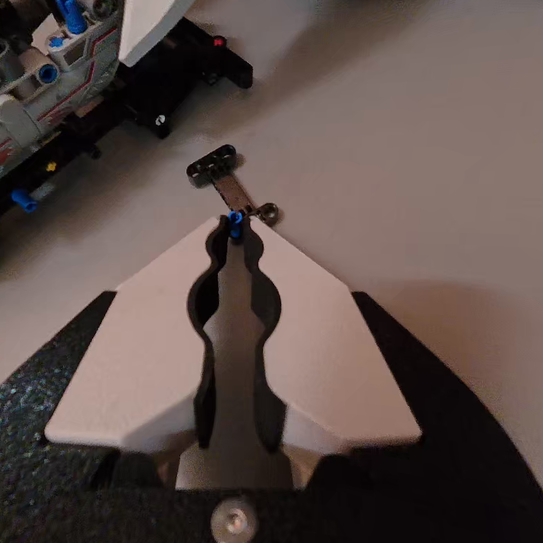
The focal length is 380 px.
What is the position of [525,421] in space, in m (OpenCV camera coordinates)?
(0.087, 0.052, 0.145)

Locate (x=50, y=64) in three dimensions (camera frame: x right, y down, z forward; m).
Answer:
(-0.067, -0.062, 0.107)

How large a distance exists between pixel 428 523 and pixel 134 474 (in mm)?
42

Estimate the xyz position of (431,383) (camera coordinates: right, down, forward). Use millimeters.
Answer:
(30, 21, 77)

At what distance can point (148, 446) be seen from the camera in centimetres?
6.4

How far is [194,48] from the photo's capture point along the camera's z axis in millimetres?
159

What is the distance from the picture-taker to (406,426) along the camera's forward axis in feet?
0.228

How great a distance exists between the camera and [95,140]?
0.148m

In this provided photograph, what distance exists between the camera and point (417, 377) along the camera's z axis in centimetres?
7.8

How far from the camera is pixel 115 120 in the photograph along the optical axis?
151 millimetres

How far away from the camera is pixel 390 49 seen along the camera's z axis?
0.609 ft

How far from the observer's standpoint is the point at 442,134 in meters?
0.174

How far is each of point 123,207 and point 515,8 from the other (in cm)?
20.8

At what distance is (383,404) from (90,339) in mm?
61

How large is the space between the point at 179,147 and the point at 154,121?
17mm

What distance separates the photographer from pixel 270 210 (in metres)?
0.162
